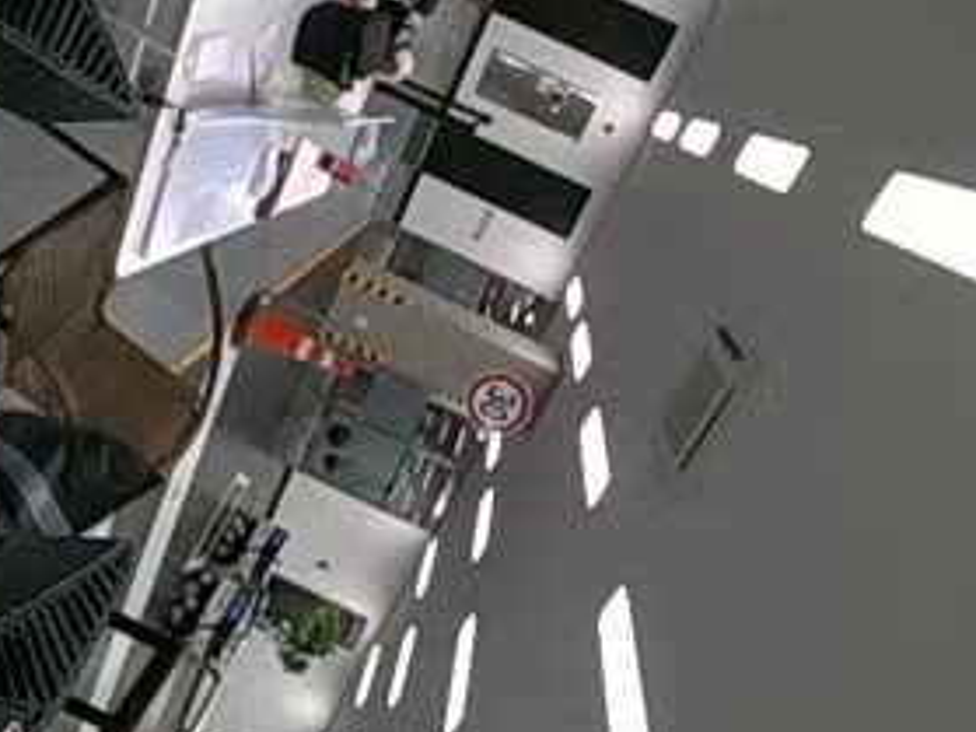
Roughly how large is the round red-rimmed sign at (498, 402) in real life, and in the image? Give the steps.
Real span ≈ 43.5 cm
Edge pixels: (470, 402), (533, 402)
Span in pixels = 533 - 470 = 63 px
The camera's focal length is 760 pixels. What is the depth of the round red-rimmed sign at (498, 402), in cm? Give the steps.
Depth = focal length * real span / span in pixels = 760 * 43.5 / 63 = 524.8 cm
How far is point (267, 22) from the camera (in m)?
1.237
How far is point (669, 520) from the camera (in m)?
3.876
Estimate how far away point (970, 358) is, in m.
2.338
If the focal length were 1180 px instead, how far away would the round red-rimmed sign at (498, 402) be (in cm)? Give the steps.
Depth = focal length * real span / span in pixels = 1180 * 43.5 / 63 = 814.8 cm
